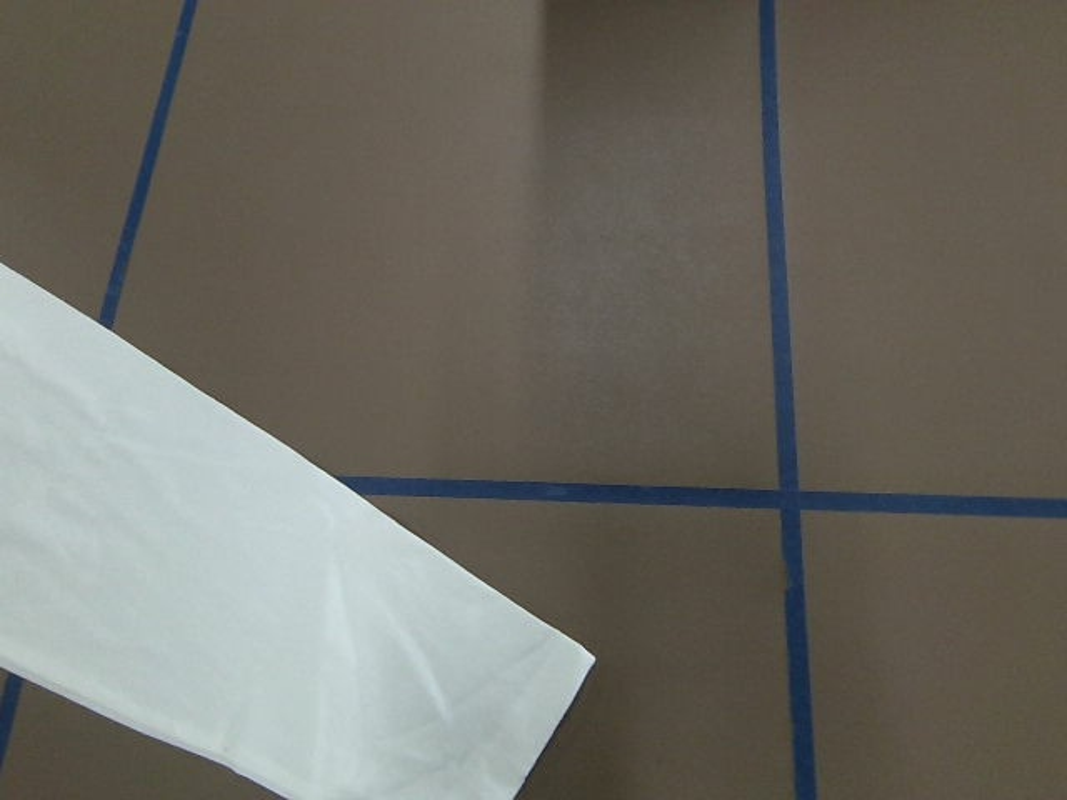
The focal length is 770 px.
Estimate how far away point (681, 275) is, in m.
0.444
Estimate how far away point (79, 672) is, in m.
0.398
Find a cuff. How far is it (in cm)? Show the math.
Position in the image: (530, 697)
Opposite edges: (506, 714), (548, 740)
Size in the image = sqrt((548 - 506)^2 + (740 - 714)^2) = 49 px
Physical size: about 2.4 cm
Depth = focal length * physical size / size in the image = 770 * 2.4 / 49 = 37.7 cm
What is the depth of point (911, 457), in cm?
40.0
